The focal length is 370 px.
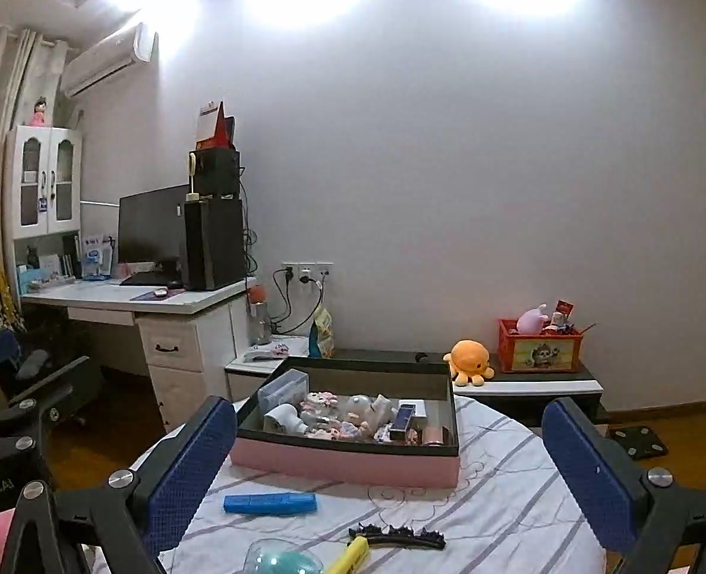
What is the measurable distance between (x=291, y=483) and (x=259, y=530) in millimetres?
83

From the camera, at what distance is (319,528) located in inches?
12.17

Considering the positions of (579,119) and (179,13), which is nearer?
(579,119)

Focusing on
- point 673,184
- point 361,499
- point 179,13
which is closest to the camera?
point 361,499

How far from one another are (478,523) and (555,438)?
28.7cm

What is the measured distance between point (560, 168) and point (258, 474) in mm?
1533

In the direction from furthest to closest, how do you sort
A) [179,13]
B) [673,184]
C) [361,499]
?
[179,13]
[673,184]
[361,499]

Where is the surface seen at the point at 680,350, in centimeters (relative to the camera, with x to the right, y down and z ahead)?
(165.2, 31.7, 128.6)

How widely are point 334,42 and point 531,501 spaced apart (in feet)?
5.830

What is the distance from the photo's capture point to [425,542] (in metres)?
0.277

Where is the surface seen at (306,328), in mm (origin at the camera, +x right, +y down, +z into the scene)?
(-212, 187, 1666)

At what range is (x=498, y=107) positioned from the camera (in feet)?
4.345

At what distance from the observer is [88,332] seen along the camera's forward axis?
215.0 centimetres

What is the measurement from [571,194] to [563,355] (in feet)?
2.226

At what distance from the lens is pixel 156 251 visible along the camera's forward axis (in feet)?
5.296

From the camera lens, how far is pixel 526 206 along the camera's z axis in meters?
1.377

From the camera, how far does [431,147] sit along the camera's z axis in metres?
1.421

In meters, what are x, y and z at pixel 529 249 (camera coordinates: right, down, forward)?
(0.735, -0.162, 1.406)

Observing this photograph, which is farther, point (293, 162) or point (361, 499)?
point (293, 162)

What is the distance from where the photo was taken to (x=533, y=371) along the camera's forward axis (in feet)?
4.206

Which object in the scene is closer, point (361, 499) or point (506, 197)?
point (361, 499)

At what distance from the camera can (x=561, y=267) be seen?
4.542 feet

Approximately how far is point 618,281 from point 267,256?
1.621 metres
